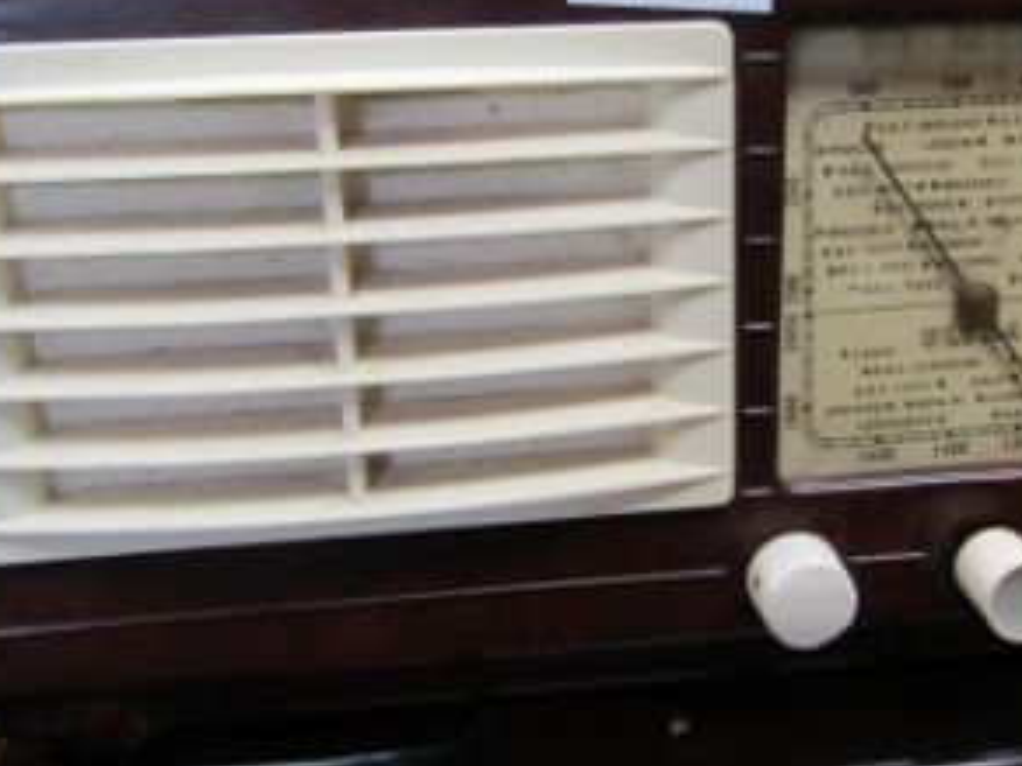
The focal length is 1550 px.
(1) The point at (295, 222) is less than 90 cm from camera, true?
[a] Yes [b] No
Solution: [a] Yes
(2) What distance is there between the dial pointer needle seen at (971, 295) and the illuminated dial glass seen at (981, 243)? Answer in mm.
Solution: 17 mm
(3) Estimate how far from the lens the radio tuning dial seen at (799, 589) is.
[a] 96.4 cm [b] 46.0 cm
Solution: [b] 46.0 cm
